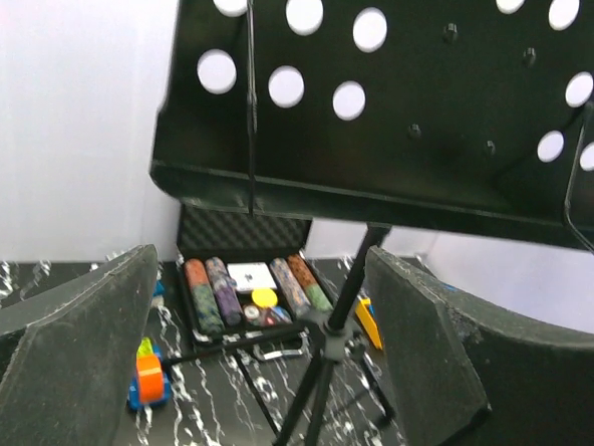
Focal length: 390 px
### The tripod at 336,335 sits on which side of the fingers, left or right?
Right, no doubt.

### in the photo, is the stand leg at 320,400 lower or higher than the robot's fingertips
In the photo, the stand leg at 320,400 appears lower than the robot's fingertips.

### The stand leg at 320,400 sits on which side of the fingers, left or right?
Right, no doubt.

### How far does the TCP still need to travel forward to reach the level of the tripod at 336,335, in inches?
About 3.1 inches, forward only.

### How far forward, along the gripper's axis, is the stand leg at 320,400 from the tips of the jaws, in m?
The stand leg at 320,400: 0.024 meters.

